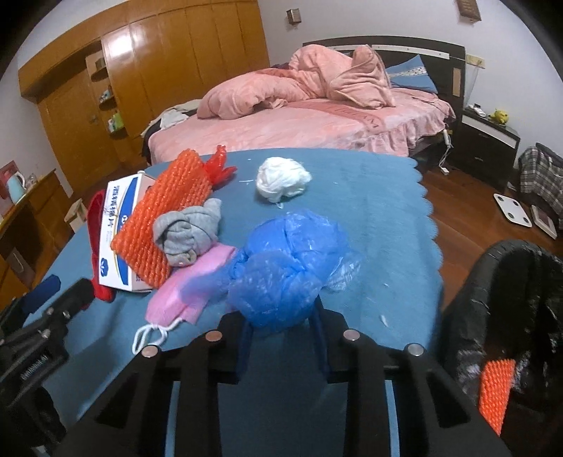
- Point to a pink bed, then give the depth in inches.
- 299,123, 25.0 inches
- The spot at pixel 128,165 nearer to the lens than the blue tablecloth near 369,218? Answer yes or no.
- no
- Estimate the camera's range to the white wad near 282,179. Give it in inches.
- That's 8.1 inches.
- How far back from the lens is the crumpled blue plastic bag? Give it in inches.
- The camera is 4.0 inches from the crumpled blue plastic bag.
